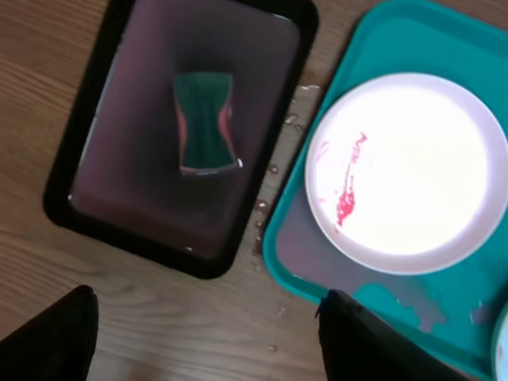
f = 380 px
distance camera to the white plate at (411, 173) = 0.366 m
the white plate at (411, 173) left or right of hand = Right
